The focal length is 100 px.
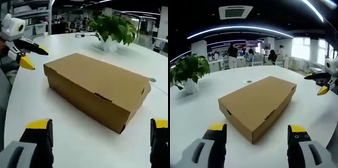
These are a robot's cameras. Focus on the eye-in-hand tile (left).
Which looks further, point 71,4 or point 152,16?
point 71,4

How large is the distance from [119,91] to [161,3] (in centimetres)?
599.6

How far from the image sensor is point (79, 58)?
0.370 metres

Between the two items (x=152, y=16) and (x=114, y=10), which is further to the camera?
(x=114, y=10)

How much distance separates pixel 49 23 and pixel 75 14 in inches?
181.21

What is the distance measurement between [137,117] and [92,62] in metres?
0.220

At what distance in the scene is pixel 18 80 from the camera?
0.414 meters

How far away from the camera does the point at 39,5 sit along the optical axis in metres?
2.706

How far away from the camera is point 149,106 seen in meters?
0.279

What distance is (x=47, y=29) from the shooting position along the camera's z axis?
85.40 inches

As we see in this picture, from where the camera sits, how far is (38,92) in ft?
1.152

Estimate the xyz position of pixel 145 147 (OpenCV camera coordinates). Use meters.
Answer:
(0.132, 0.151, 0.176)

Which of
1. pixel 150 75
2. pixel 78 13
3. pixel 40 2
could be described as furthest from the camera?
pixel 78 13

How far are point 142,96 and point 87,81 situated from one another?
0.422 feet

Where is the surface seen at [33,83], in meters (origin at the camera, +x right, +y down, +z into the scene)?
(-0.208, 0.003, 0.396)

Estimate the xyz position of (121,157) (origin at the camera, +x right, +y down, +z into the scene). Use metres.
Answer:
(0.070, 0.157, 0.168)

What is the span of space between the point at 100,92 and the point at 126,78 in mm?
90

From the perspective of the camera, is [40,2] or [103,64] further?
[40,2]

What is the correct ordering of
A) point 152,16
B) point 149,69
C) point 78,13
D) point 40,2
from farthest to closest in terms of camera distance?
point 78,13 → point 152,16 → point 40,2 → point 149,69

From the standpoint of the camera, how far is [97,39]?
1.137 meters

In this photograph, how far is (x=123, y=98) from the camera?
19.2 centimetres

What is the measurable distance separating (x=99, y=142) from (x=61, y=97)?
188 mm

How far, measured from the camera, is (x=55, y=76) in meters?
0.299
